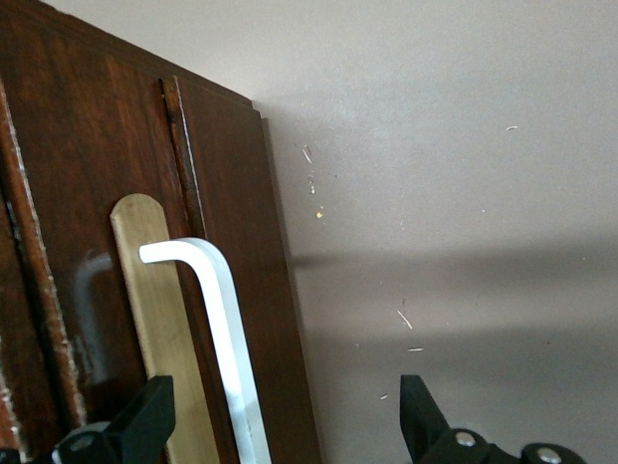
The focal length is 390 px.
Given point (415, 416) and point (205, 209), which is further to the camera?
point (205, 209)

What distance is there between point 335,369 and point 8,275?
24.3 cm

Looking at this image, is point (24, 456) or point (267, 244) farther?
point (267, 244)

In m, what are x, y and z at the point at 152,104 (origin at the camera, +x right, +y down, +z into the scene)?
(-0.074, -0.060, 0.182)

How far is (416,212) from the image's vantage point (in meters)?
0.27

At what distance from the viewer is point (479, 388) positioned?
0.28 m

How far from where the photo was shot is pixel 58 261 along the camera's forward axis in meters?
0.12

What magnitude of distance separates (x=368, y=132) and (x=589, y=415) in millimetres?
245

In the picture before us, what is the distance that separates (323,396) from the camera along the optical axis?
31.2 centimetres

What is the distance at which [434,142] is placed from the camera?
10.31 inches

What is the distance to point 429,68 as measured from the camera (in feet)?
0.84

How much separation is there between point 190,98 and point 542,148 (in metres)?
0.21

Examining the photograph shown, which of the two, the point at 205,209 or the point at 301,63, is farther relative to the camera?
the point at 301,63

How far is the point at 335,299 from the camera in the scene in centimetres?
29.8

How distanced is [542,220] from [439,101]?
104 millimetres

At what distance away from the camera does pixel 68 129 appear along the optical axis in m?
0.13

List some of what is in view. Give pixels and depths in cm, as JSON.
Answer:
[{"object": "handle", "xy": [224, 334], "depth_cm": 14.8}]

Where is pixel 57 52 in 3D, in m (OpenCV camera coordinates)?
(-0.089, -0.063, 0.136)
